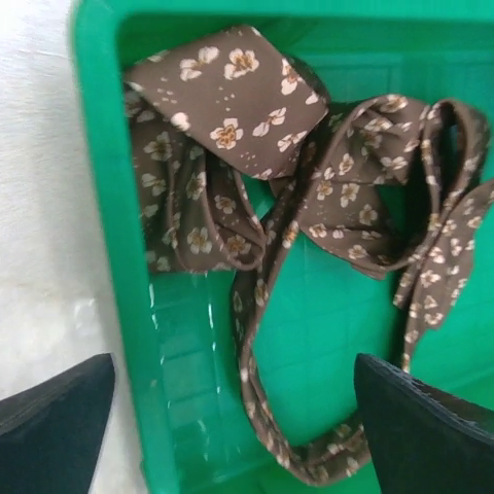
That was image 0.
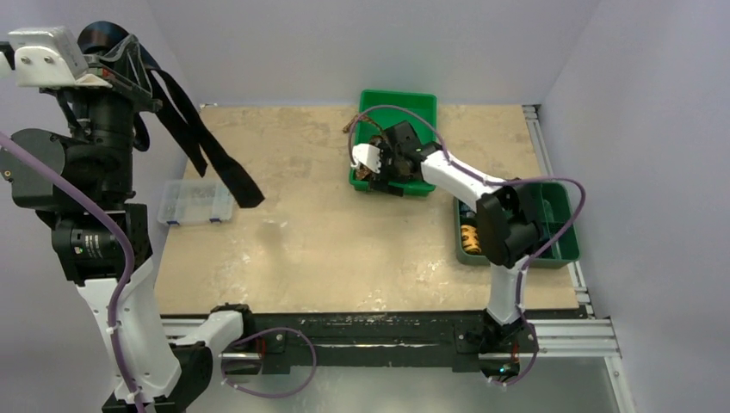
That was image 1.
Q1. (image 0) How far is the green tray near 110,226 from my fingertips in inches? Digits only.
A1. 2.3

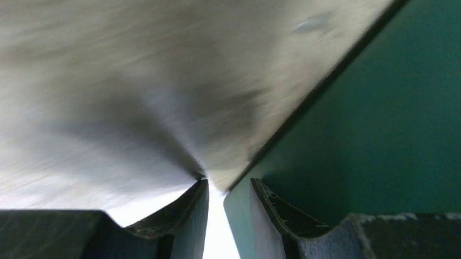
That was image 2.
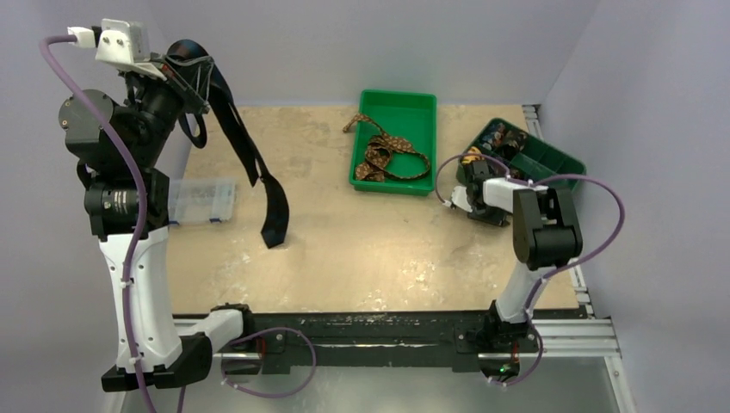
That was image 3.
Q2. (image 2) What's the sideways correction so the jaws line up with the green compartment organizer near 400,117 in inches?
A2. 2.0 right

